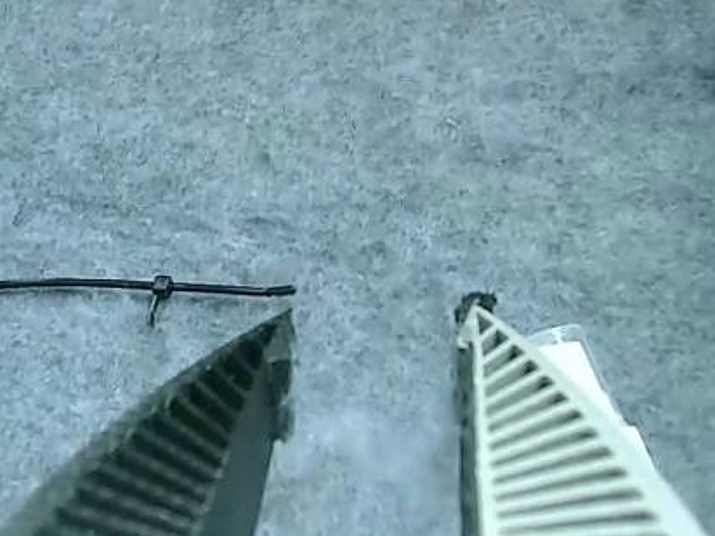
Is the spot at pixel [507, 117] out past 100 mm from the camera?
yes
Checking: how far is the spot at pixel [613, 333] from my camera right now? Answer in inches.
about 7.6 in
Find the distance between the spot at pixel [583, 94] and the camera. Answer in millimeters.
about 211 mm
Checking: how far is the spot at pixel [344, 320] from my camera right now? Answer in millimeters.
about 197 mm
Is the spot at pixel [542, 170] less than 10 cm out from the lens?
no
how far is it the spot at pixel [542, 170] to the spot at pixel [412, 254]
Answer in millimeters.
about 41 mm
